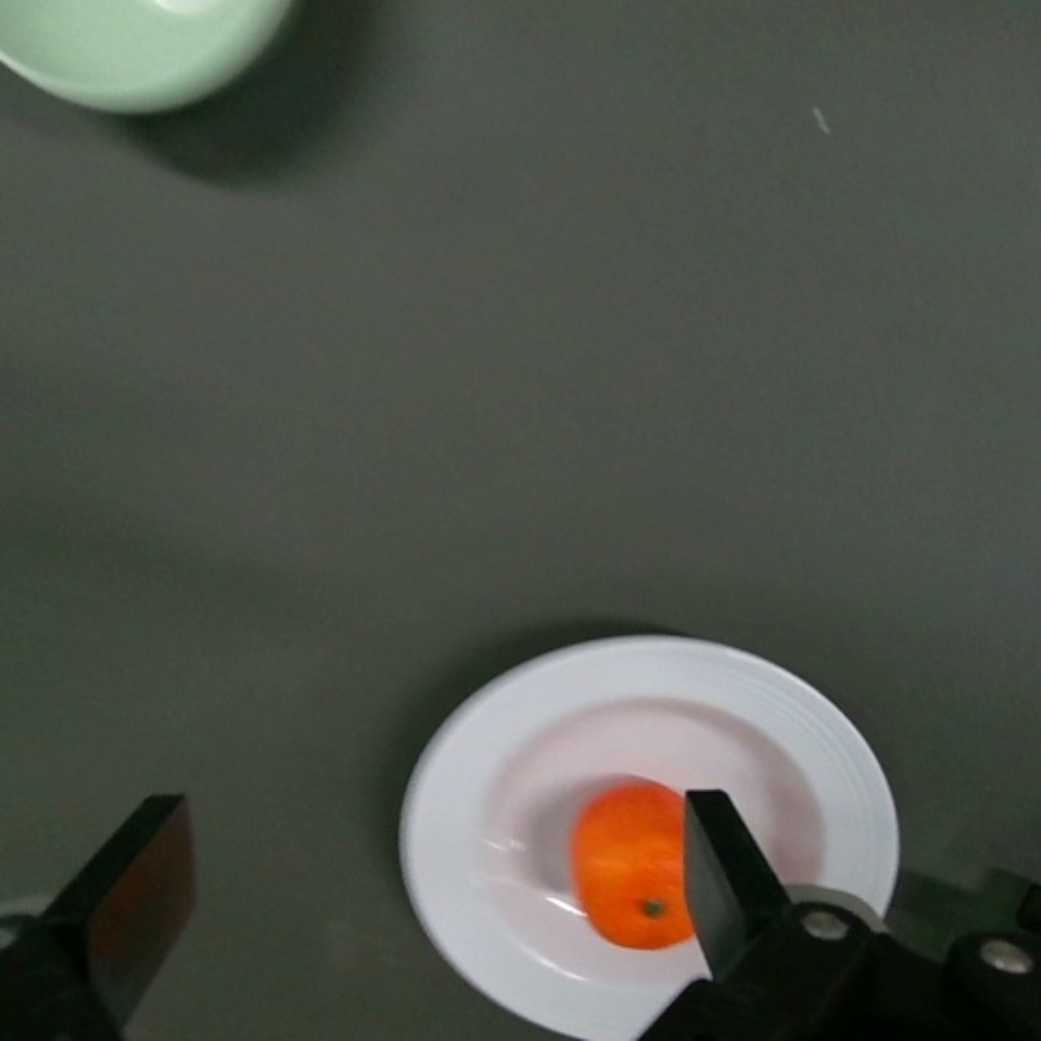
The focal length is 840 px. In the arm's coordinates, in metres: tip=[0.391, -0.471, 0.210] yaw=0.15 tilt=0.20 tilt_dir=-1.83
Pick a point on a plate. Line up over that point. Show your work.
Plate: at (510, 814)
Where the gripper would land: (509, 538)
Error right in the image: about 0.000 m
Error up in the image: about -0.130 m
Image right, in the arm's axes = (cos(yaw), sin(yaw)) = (cos(0.15), sin(0.15)) = (0.989, 0.149)
Image up, in the arm's axes = (-sin(yaw), cos(yaw)) = (-0.149, 0.989)
Move = error right * image right + error up * image up = 0.000 * (0.989, 0.149) + (-0.130) * (-0.149, 0.989) = (0.019, -0.129) m
Goal = tip + move = (0.391, -0.471) + (0.019, -0.129) = (0.410, -0.600) m
Length of the move = sqrt(0.019^2 + (-0.129)^2) = 0.130 m
Already lined up (within 0.02 m)? 0.130 >= 0.02, so no
